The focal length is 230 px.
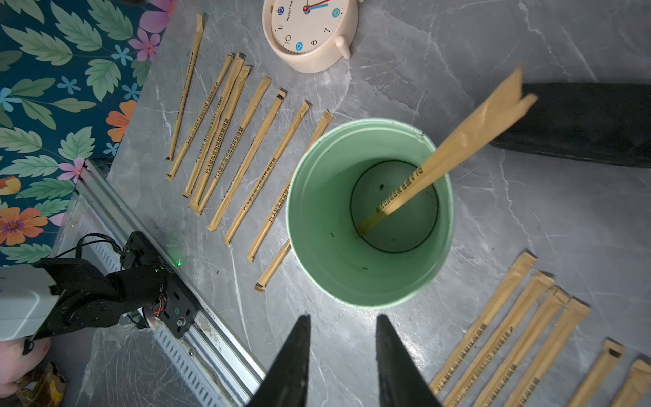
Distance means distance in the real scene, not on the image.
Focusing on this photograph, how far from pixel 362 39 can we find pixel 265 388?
340 millimetres

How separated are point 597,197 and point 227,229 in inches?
17.83

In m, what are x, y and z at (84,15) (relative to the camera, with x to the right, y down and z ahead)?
(-0.434, -0.291, 0.392)

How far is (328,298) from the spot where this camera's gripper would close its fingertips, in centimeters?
22.6

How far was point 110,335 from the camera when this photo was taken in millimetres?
452

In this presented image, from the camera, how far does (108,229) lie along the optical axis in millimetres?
460

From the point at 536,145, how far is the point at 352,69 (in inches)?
8.58

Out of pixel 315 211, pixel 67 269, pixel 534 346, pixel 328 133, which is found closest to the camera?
pixel 328 133

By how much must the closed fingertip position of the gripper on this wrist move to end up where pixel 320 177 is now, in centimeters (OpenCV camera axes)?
(-1.3, -6.6, 9.3)

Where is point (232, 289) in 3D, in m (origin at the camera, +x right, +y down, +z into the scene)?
(-0.164, 0.136, 0.361)

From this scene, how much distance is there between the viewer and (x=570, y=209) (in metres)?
0.224

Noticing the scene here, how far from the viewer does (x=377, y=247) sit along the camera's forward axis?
28.1 centimetres

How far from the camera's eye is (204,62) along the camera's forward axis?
15.34 inches

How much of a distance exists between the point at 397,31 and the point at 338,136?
0.214 metres

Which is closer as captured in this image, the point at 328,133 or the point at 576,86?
the point at 328,133

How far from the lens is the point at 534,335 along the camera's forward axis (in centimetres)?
23.0

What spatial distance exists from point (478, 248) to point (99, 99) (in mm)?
716

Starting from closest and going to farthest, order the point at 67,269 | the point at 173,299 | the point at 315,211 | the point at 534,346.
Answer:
1. the point at 315,211
2. the point at 534,346
3. the point at 67,269
4. the point at 173,299

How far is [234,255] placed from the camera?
361 millimetres

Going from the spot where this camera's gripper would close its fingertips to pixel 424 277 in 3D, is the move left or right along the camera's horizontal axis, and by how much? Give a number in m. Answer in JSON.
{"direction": "right", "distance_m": 0.052}

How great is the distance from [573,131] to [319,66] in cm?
27.3

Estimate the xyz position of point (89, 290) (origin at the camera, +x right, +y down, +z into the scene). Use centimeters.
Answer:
(-33.0, 11.6, 30.4)

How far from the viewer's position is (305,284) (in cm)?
31.9

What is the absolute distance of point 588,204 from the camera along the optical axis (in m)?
0.219

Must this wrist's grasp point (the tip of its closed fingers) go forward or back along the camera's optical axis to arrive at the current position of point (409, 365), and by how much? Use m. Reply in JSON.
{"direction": "back", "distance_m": 0.032}

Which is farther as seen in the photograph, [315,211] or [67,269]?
[67,269]
